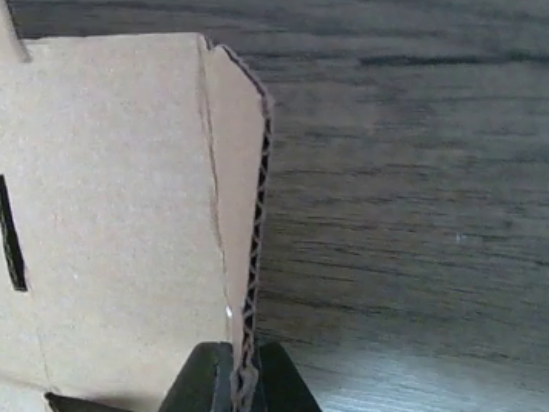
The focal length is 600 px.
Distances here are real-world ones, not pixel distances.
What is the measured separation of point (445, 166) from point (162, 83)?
0.062 m

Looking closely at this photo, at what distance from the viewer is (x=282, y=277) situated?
5.40 inches

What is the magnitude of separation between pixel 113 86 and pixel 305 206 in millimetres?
50

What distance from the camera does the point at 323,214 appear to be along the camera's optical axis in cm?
13.3

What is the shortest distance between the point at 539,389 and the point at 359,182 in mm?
53

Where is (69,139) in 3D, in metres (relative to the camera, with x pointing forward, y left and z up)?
(0.133, 0.047, 0.015)

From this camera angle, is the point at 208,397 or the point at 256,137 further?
the point at 256,137

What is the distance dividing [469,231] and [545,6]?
0.151 ft

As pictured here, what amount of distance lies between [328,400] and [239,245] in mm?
40

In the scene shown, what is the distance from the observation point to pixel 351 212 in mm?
131

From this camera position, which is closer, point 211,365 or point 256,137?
point 211,365

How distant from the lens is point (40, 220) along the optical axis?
138 millimetres

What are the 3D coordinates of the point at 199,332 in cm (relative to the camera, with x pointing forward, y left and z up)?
(13.3, 1.7, -2.8)

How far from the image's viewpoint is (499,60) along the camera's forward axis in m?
0.120

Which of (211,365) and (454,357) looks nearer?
(211,365)

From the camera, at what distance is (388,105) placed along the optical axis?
0.127m

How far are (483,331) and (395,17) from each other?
0.218 ft

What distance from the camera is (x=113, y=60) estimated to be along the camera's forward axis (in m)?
0.130

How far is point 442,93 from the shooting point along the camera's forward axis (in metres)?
0.124

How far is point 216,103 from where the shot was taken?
4.94 inches

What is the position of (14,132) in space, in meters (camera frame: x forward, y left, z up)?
(0.135, 0.061, 0.017)
